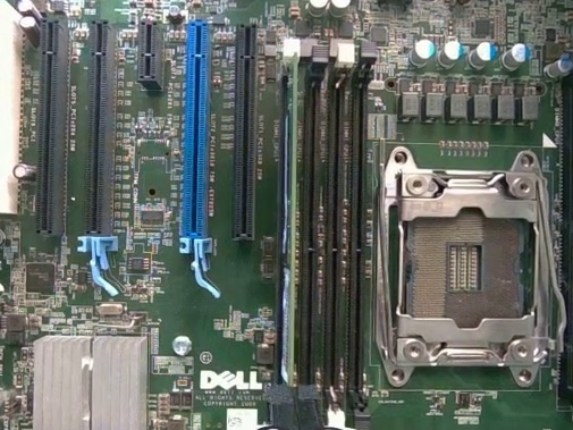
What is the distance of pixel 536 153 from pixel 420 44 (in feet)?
0.233

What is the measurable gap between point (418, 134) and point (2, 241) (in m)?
0.187

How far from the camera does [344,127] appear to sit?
0.644 feet

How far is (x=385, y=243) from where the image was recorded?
192 millimetres

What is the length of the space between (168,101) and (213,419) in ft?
0.458

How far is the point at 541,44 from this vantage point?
0.206 metres

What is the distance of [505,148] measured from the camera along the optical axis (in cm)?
20.2

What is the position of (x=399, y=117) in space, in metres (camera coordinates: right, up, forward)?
(0.049, 0.043, 0.199)

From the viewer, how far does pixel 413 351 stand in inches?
7.50

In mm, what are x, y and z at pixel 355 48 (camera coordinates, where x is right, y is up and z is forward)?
(30, 73, 200)

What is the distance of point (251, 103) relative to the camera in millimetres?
193

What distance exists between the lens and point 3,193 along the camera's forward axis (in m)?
0.178

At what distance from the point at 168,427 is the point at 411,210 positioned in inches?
5.49

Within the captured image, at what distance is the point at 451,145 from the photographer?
200mm

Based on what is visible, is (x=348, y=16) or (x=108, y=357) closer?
(x=108, y=357)

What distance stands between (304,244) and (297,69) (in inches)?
2.96

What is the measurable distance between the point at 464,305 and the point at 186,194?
0.421 ft

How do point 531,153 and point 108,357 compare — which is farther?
point 531,153

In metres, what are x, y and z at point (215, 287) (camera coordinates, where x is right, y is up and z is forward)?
(-0.031, -0.031, 0.190)

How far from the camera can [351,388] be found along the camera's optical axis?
189mm
